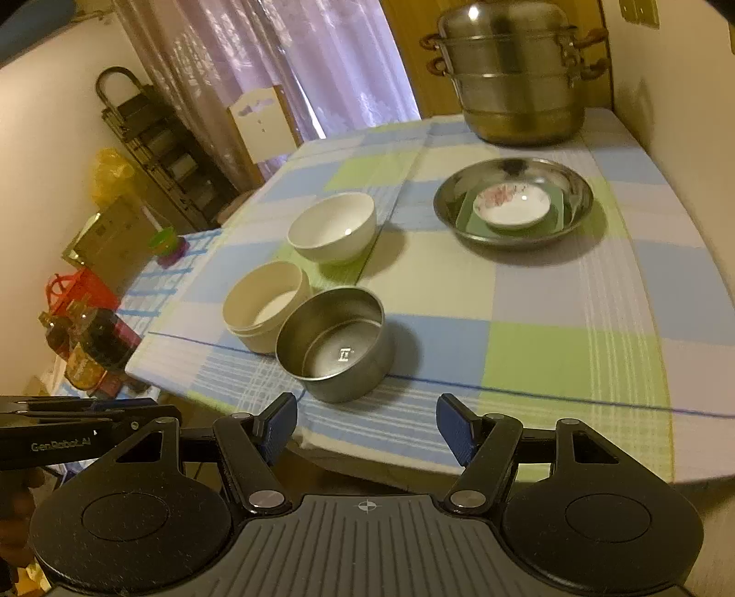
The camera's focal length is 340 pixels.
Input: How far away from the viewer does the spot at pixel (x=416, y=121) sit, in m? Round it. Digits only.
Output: 0.78
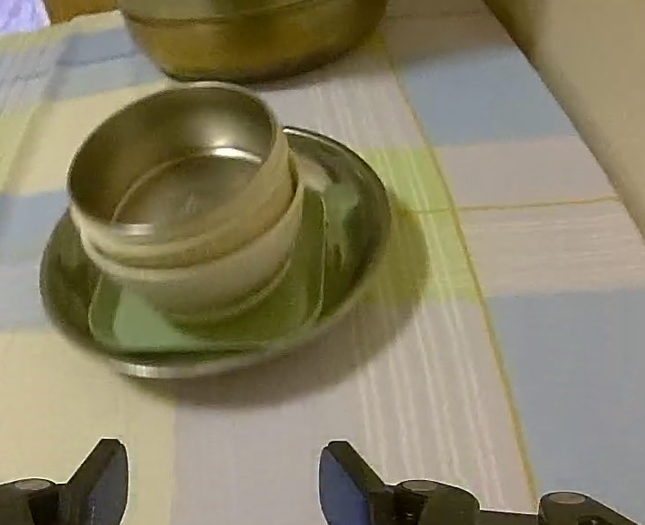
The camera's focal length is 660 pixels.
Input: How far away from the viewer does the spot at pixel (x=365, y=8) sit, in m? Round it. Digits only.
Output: 0.56
